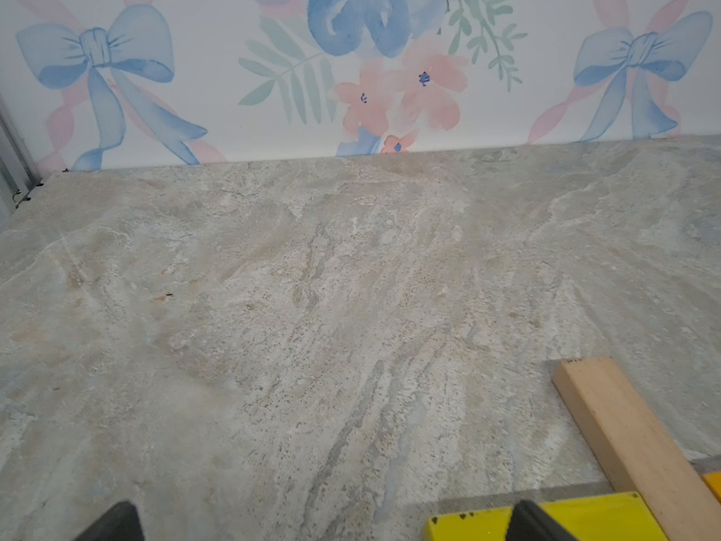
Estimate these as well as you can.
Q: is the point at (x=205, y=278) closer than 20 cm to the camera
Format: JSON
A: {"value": false}
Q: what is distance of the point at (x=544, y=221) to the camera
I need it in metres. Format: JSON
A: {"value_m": 0.340}
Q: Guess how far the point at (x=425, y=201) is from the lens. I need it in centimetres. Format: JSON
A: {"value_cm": 35.7}
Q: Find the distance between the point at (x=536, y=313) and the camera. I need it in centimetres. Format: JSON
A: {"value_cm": 25.8}
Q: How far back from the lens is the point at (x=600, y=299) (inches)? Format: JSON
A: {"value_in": 10.6}
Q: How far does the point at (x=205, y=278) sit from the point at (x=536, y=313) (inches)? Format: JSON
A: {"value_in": 9.0}
